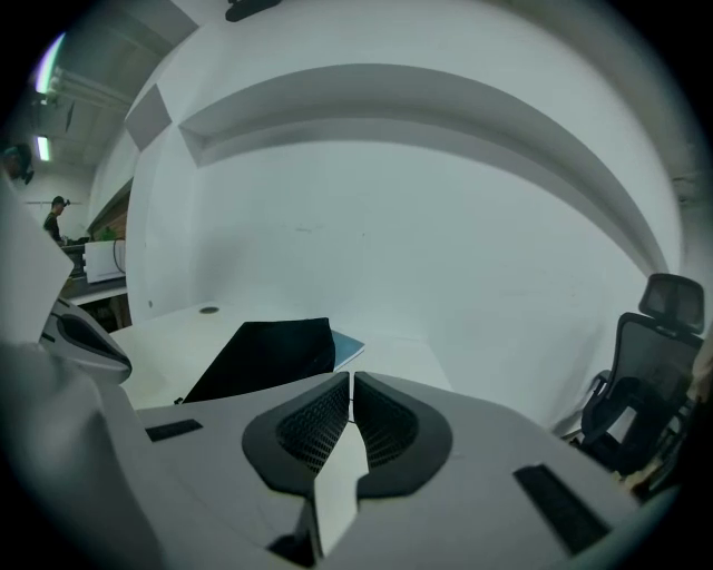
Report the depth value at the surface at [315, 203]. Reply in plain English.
Looks like 0.433m.
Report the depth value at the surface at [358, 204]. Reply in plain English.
Looks like 0.418m.
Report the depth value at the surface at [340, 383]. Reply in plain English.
Looks like 0.091m.
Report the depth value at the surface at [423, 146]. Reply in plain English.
Looks like 0.361m.
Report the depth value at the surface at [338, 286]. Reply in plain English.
Looks like 0.466m.
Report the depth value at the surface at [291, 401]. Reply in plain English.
Looks like 0.066m.
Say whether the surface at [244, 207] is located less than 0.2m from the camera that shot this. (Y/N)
N
